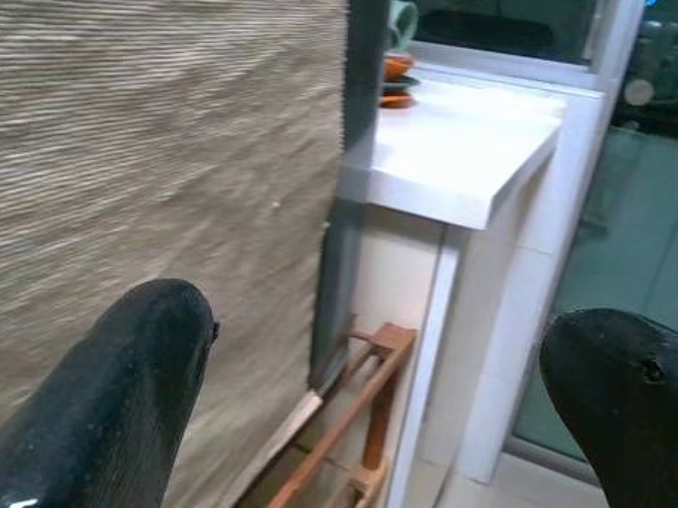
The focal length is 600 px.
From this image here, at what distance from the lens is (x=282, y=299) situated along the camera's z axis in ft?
1.128

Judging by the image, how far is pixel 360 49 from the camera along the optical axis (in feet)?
1.166

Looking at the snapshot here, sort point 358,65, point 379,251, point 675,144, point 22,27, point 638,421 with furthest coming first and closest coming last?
1. point 675,144
2. point 379,251
3. point 358,65
4. point 22,27
5. point 638,421

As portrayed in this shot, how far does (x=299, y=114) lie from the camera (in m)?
0.305

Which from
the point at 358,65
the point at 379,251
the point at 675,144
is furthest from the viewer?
the point at 675,144

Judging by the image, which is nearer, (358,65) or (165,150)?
(165,150)

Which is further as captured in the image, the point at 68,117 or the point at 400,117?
the point at 400,117

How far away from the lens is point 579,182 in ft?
3.057

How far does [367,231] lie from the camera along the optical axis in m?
0.584

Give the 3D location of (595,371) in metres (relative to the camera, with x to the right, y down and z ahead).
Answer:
(0.036, 0.017, 0.086)

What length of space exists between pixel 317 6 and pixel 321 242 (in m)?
0.138

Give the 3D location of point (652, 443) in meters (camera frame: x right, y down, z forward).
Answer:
(0.039, 0.024, 0.075)

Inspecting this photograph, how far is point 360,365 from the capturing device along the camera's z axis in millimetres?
560

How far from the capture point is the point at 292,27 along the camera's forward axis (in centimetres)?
27.9

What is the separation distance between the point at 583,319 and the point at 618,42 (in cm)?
90.4

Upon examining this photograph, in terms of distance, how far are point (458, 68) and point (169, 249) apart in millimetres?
822

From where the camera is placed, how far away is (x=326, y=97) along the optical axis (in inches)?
12.93

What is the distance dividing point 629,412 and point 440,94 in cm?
90.1

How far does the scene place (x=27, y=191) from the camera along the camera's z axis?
0.174 m

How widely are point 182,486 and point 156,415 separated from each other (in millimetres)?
241

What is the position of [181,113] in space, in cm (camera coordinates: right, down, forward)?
(-5.9, -5.2, 22.4)

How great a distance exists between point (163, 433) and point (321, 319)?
1.098ft

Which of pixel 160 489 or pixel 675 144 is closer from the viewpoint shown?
pixel 160 489
